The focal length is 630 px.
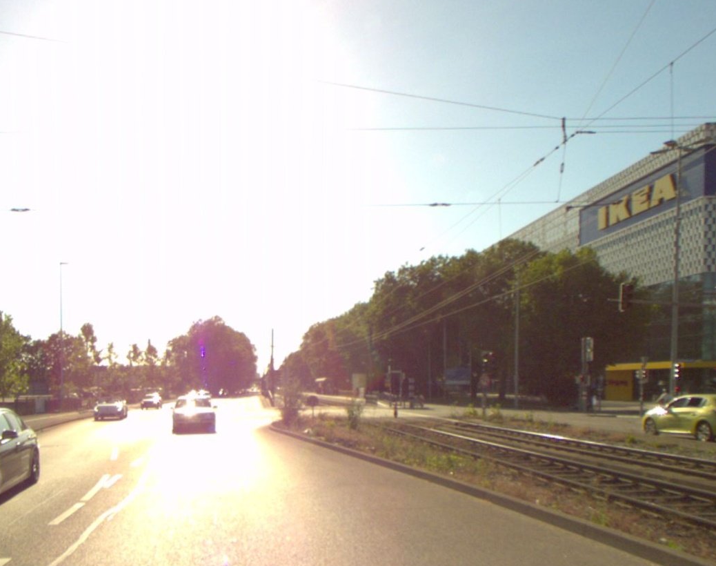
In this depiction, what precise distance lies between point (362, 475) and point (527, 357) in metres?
66.0

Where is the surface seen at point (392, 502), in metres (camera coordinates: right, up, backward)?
(0.40, -2.91, -8.29)

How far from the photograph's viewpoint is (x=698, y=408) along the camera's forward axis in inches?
832

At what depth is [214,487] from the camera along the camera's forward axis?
9.39 m

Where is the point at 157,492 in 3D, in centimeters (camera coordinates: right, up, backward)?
(-328, -338, -947)

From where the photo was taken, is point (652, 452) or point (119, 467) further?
point (652, 452)

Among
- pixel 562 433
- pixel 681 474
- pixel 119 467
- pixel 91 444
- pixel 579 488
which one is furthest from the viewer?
pixel 562 433

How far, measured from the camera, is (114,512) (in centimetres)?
774

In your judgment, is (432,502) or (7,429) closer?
(432,502)

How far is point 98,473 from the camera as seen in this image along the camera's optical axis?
38.6 feet

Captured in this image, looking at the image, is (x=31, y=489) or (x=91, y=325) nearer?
(x=31, y=489)

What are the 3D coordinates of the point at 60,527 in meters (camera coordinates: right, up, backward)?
(-3.68, -2.98, -6.85)

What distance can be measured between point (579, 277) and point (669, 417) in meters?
51.8

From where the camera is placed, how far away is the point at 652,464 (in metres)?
15.0

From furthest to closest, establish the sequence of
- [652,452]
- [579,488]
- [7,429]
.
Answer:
[652,452] > [579,488] > [7,429]

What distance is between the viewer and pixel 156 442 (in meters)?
18.8

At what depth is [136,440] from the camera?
19.9m

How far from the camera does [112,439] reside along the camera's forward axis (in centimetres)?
2063

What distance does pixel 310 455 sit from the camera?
13.9 metres

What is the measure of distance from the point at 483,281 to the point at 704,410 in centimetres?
6661

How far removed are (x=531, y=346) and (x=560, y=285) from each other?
6.86 m

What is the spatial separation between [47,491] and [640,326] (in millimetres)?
70165

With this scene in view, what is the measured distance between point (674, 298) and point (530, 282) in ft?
147
